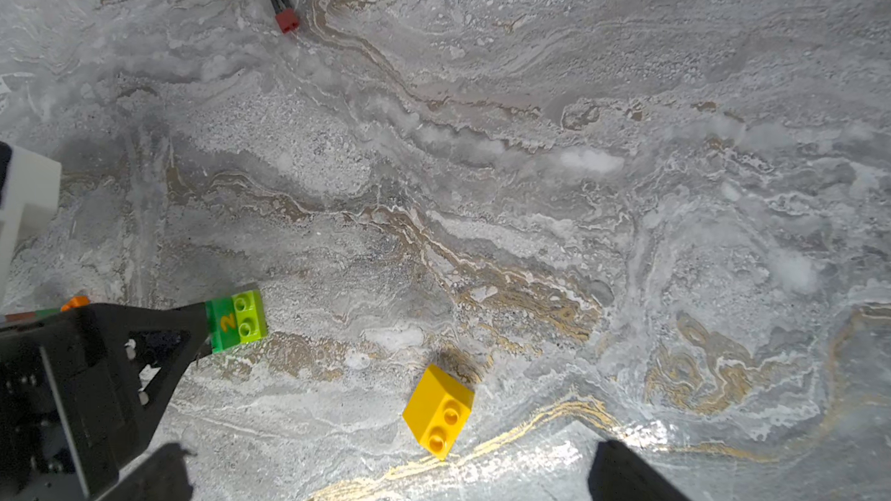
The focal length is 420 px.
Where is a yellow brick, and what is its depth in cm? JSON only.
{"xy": [437, 412], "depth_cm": 23.1}
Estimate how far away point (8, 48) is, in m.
0.377
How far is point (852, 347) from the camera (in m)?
0.210
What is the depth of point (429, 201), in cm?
26.8
